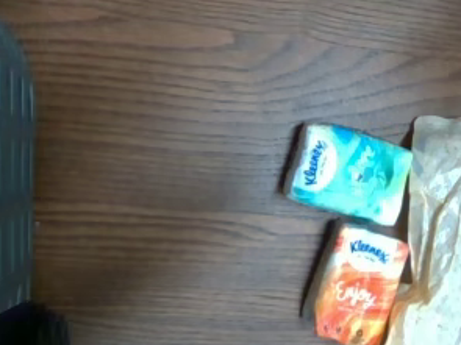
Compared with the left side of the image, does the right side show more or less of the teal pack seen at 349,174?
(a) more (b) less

(a)

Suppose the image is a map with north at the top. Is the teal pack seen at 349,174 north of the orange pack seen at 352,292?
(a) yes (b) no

(a)

